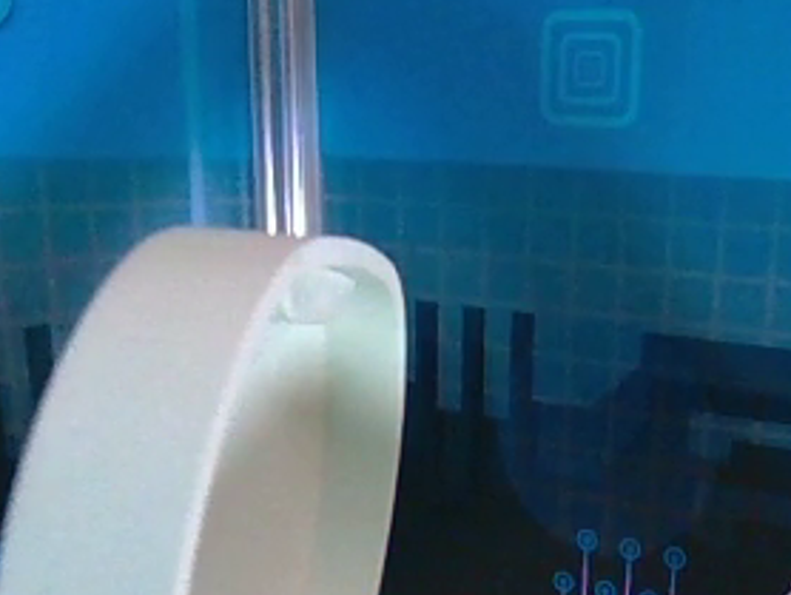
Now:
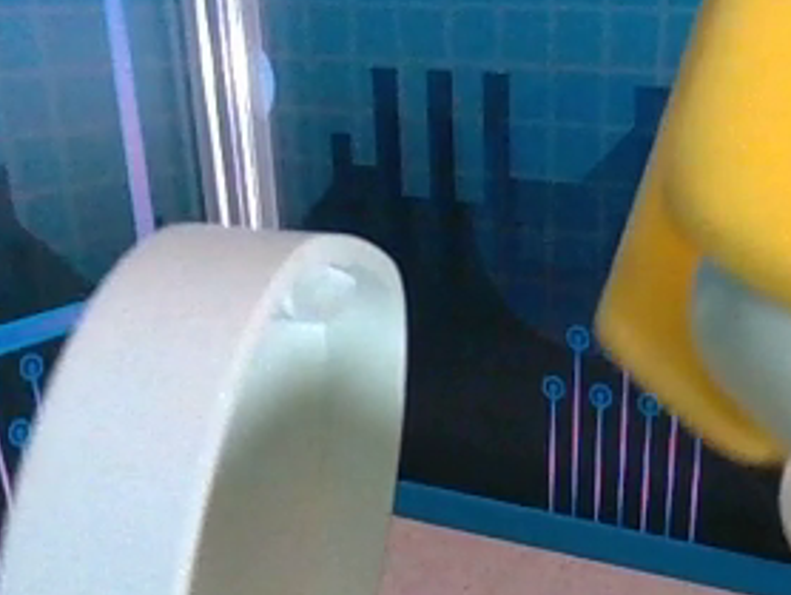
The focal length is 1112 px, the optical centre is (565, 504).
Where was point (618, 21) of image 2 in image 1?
[630, 278]
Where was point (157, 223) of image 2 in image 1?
hidden
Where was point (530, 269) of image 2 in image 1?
[547, 477]
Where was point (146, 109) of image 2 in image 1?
hidden
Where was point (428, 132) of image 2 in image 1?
[463, 357]
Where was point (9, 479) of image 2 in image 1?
out of view
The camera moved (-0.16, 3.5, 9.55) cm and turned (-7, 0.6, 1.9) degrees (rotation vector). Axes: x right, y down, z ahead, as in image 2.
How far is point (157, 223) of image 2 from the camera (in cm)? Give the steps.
Same point in image 1: hidden, so can't triangulate
Depth ≈ 78.1 cm
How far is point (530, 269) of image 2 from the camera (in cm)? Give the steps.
Same point in image 1: (547, 477)
Lens distortion: small
Corrected for the turn = (547, 477) rotated by (7, -0.6, -1.9) degrees = (532, 341)
Disparity in y = 341 - 269 = 72 px
Pixels from centre = 341 - 504 = -163 px
Depth = (focal length * move down - pixels from centre * move ahead) / disparity = (1112 * 3.5 - (-163) * 9.55) / 72 = (3892 - (-1556.65)) / 72 = 5448.65 / 72 = 75.7 cm
